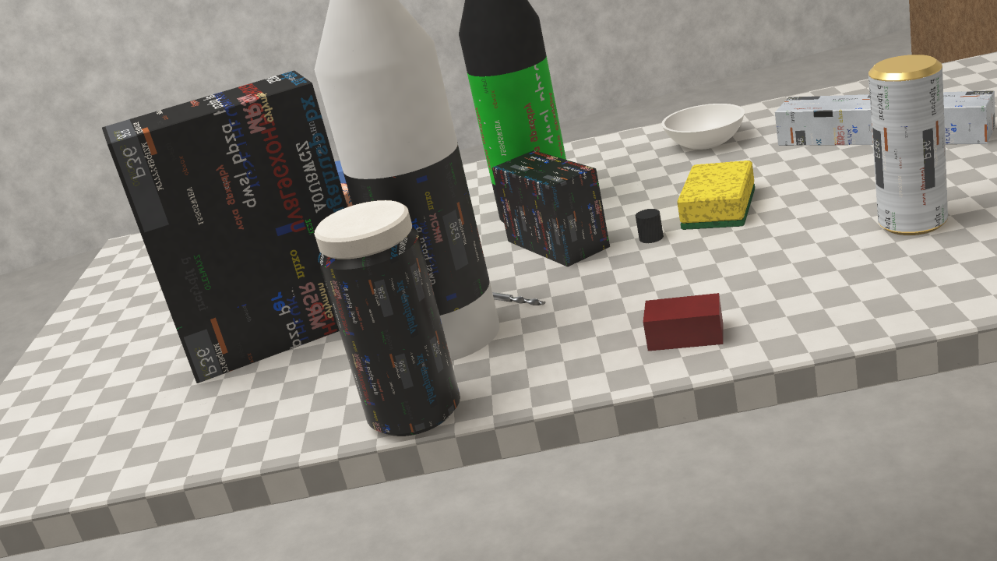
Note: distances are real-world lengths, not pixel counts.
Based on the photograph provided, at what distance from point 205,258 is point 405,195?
18.9 centimetres

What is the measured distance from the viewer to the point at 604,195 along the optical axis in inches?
42.87

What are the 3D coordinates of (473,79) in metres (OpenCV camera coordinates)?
(-0.023, -0.186, 1.014)

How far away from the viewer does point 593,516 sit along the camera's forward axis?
1.76 metres

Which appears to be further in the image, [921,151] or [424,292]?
[921,151]

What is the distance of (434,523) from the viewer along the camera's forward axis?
6.005 feet

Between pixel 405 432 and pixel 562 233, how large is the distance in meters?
0.27

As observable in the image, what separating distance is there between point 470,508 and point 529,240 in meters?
0.95

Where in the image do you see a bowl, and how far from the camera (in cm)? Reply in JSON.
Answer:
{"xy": [703, 121], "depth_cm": 118.7}

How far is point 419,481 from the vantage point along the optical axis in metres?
1.95

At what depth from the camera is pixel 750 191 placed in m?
0.99

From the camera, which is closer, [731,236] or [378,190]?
[378,190]

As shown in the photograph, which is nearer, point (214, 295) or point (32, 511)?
point (32, 511)

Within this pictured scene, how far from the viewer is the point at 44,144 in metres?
3.33

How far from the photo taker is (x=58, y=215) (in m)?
3.41

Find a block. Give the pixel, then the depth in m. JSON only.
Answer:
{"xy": [683, 322], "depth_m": 0.781}

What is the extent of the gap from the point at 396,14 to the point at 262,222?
215 millimetres

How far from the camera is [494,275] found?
97.0 cm

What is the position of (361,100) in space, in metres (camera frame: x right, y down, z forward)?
(-0.094, -0.124, 0.758)
